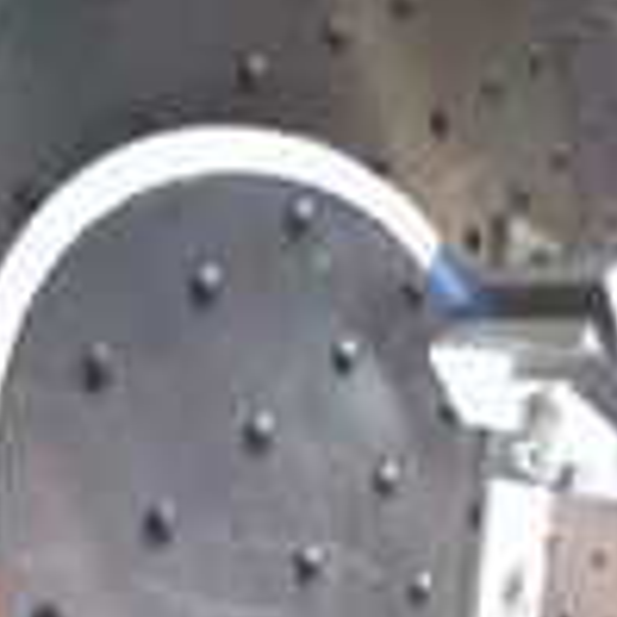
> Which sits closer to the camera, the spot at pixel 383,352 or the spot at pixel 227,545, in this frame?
The spot at pixel 227,545
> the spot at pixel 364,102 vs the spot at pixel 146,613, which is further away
The spot at pixel 364,102
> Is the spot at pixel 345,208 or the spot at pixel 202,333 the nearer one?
The spot at pixel 202,333
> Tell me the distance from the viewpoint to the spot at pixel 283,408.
13.6 cm
